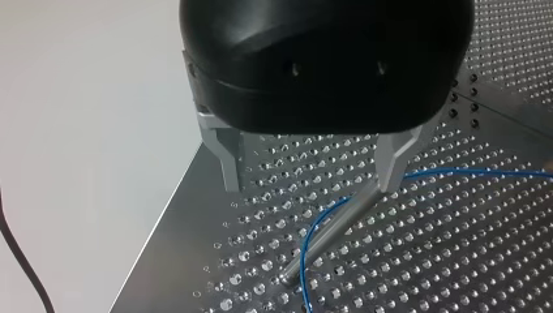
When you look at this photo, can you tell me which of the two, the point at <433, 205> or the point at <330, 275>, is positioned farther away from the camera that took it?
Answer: the point at <433, 205>
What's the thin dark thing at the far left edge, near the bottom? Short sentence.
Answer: It looks like a dark cable or cord against the pale background.
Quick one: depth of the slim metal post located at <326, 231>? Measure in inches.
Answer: ~9.7 inches
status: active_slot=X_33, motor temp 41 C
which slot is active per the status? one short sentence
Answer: The active slot is X_33.
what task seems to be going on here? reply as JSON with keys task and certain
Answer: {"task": "gripper handling or approaching a metal rod over a perforated metal surface", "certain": false}
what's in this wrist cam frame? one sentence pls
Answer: A black gripper with two grey fingers is over a perforated metal surface, with a slim metal rod and a blue cable near the fingers.
